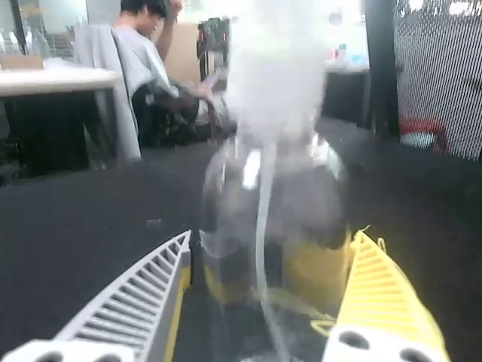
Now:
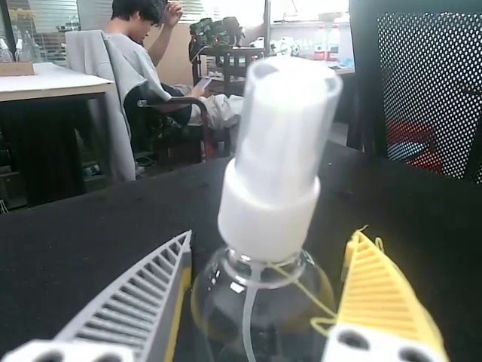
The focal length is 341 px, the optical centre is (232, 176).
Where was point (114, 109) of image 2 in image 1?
[122, 103]
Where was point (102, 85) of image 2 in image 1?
[110, 79]
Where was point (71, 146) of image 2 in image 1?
[78, 140]
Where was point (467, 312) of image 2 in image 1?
out of view
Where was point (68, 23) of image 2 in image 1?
[77, 23]
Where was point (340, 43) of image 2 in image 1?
[348, 40]
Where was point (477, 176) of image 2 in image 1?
out of view
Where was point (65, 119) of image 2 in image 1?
[73, 112]
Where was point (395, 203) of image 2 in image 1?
[409, 175]
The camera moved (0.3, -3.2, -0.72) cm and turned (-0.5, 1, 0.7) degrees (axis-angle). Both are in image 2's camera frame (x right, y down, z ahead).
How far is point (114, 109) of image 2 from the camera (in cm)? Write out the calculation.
Match in image 1: (122, 103)
Lens distortion: small
Without the rotation = (122, 103) rotated by (0.5, -1, -0.7) degrees = (114, 101)
Disparity in y = 101 - 109 = -8 px, too small to triangulate
Estimated depth ≈ 145.2 cm
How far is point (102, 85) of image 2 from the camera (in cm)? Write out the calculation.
Match in image 1: (110, 79)
Lens distortion: small
Without the rotation = (110, 79) rotated by (0.5, -1, -0.7) degrees = (102, 77)
Disparity in y = 77 - 85 = -8 px, too small to triangulate
Estimated depth ≈ 132.7 cm
